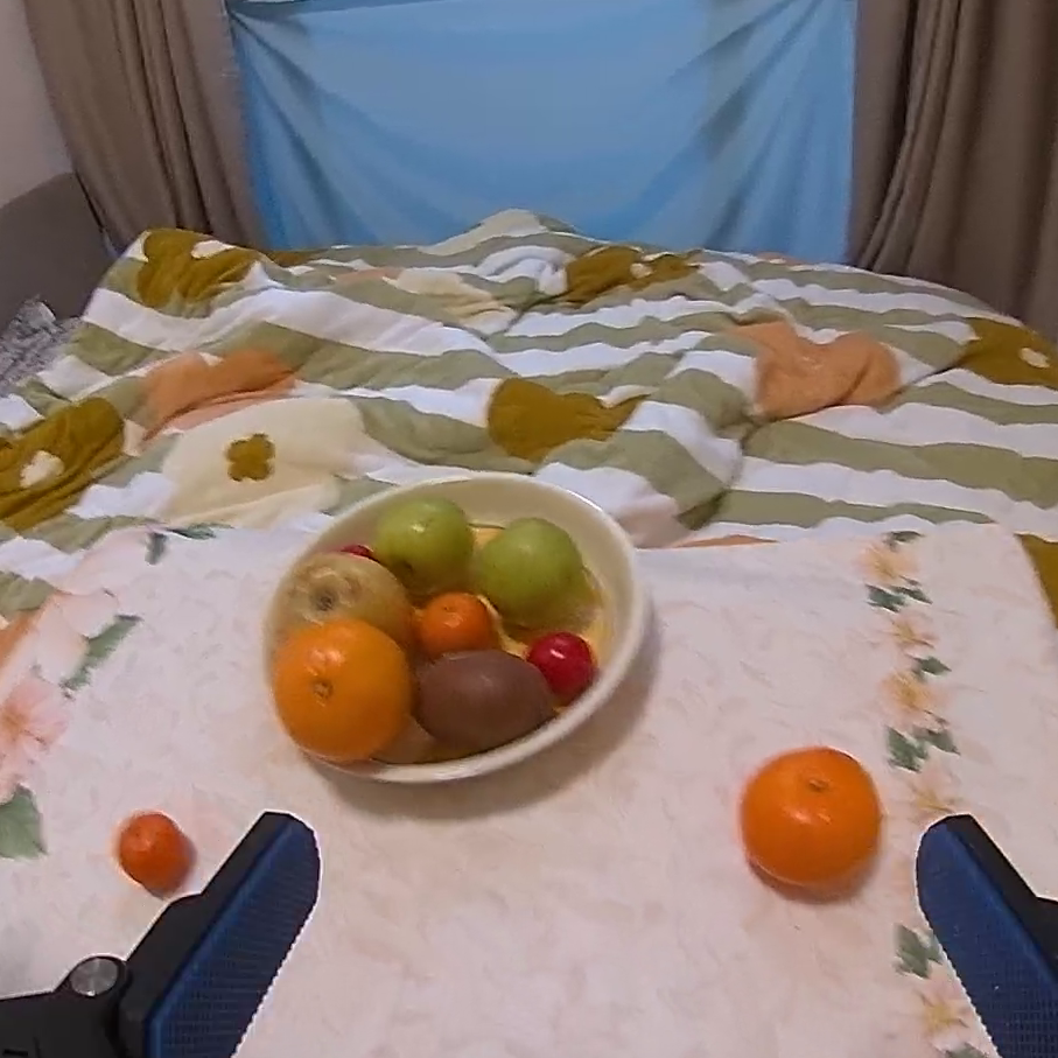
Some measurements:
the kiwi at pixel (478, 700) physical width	5.6 centimetres
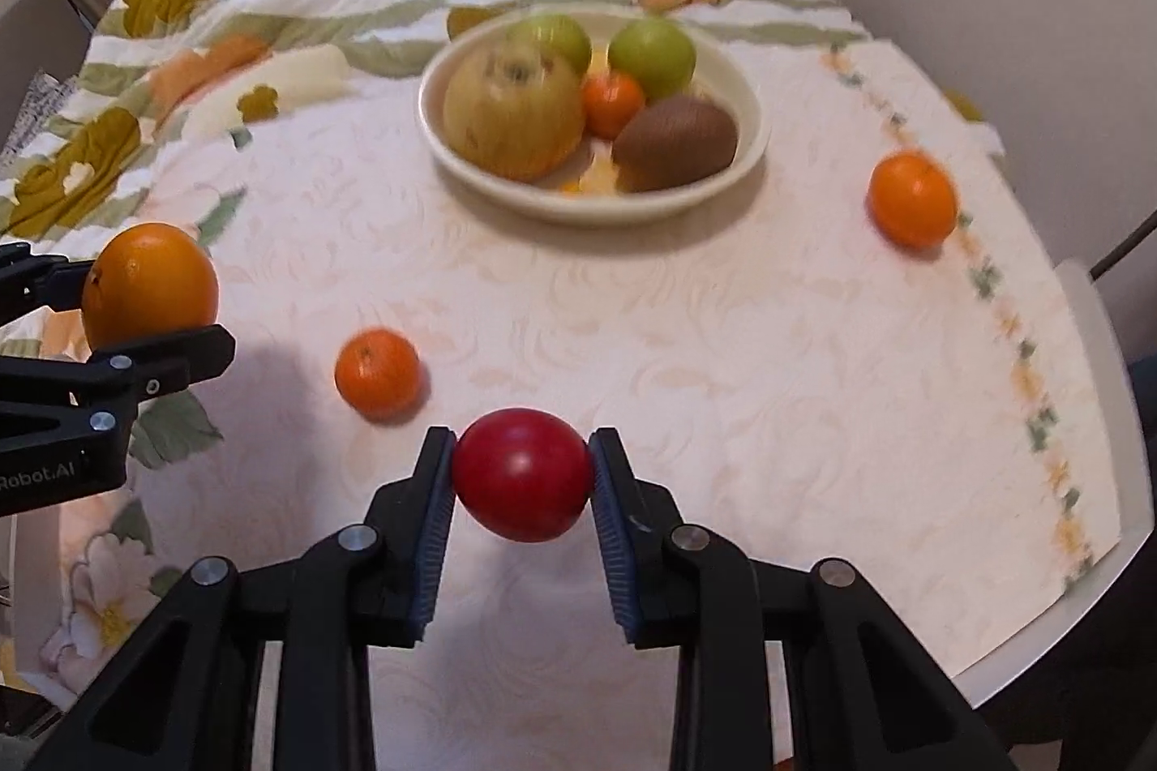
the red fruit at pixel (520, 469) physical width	3.1 centimetres
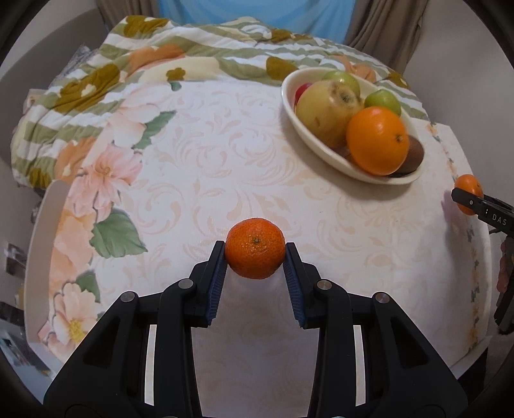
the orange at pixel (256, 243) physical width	3.2 centimetres
